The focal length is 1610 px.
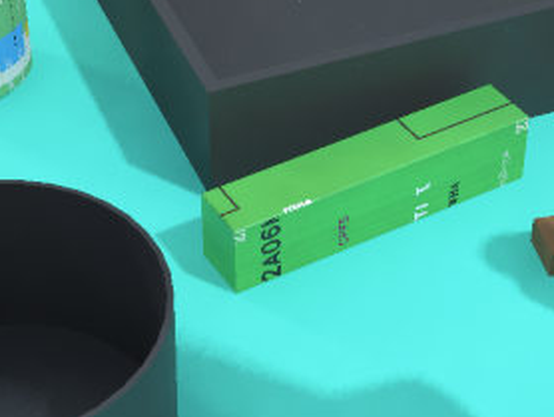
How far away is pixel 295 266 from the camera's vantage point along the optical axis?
843mm

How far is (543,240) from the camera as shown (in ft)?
2.762

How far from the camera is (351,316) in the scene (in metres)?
0.820

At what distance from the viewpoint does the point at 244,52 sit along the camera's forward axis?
990mm
